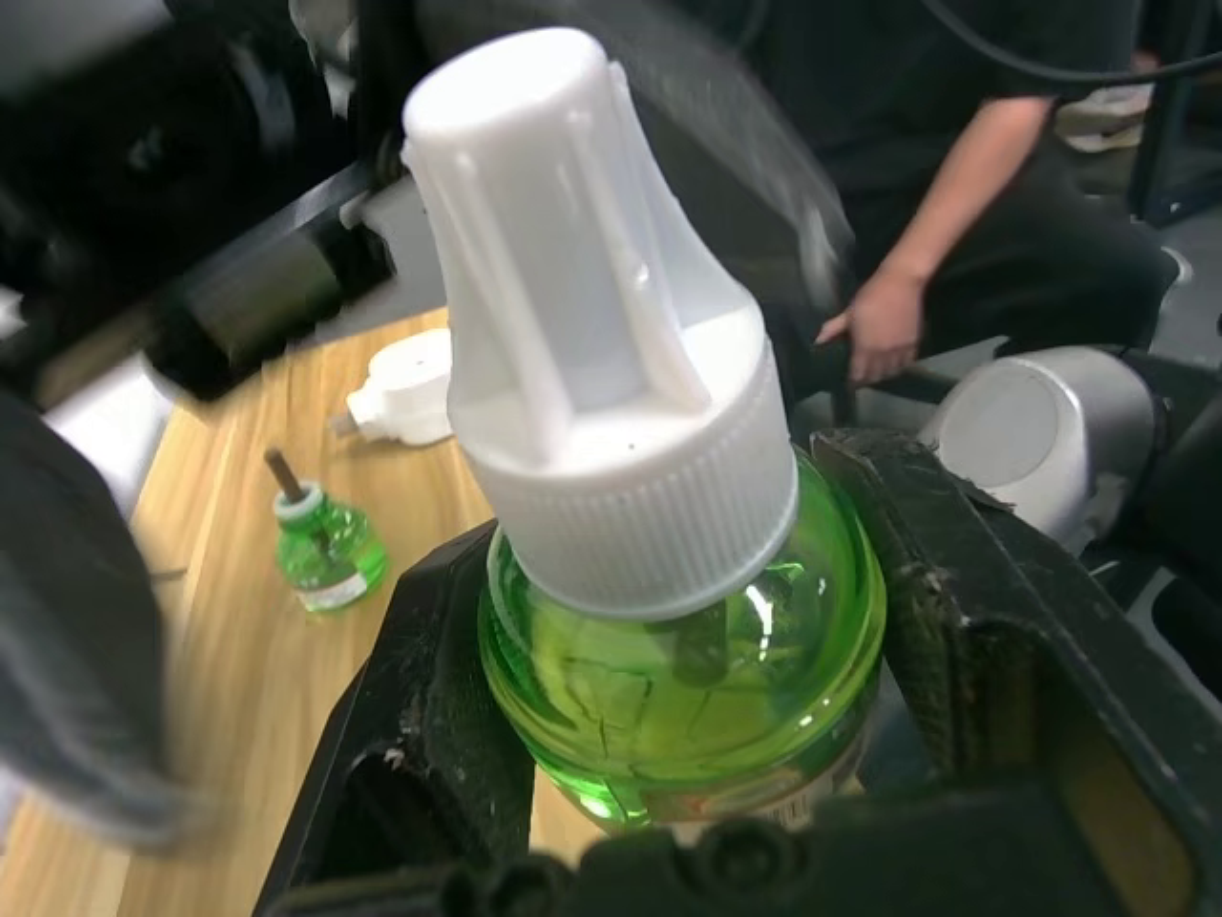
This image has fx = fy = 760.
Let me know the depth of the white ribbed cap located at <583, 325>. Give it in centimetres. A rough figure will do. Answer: 6 cm
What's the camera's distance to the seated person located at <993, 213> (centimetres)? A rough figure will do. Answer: 89 cm
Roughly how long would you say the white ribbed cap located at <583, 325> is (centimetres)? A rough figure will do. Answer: 5 cm
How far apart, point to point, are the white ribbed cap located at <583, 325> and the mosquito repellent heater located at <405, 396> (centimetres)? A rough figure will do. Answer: 38 cm
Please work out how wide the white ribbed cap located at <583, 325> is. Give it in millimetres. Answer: 25 mm
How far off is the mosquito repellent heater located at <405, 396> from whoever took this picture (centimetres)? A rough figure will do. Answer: 42 cm
